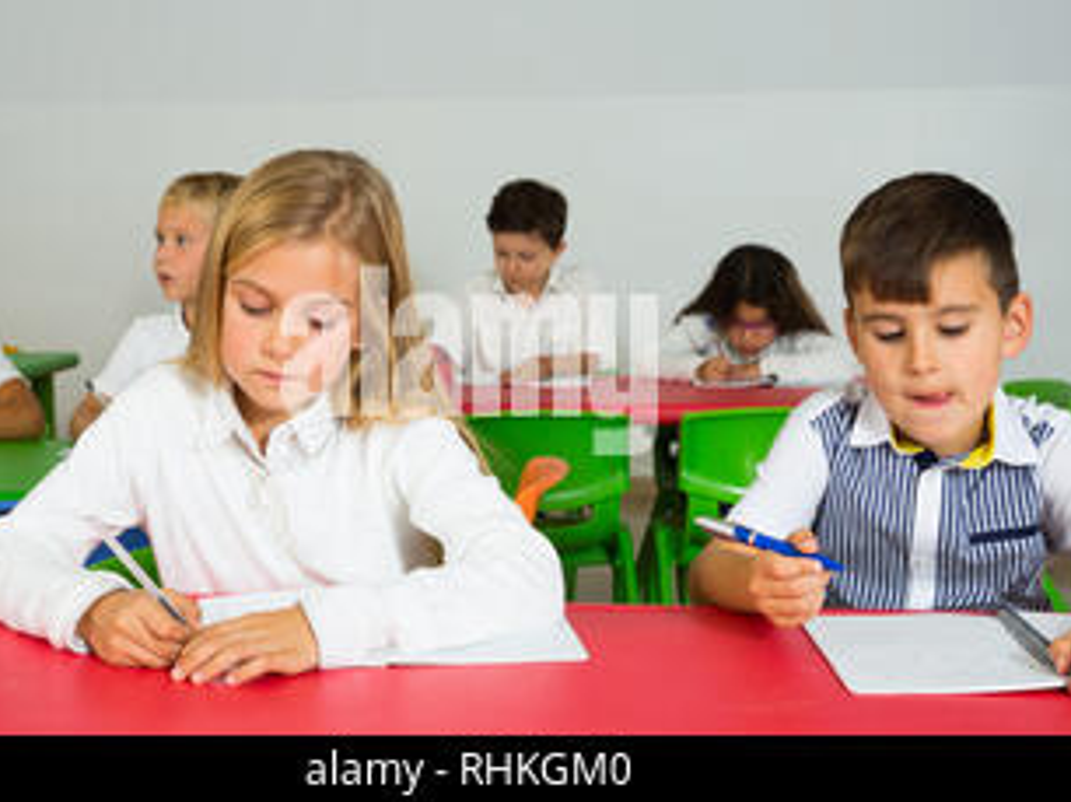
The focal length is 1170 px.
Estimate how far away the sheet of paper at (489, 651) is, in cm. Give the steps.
Edges: (201, 619), (587, 653)
Actual size ~ 35.3 cm
Size in pixels = sqrt((587 - 201)**2 + (653 - 619)**2) = 387 px
Depth = focal length * actual size / size in pixels = 1170 * 35.3 / 387 = 106.7 cm
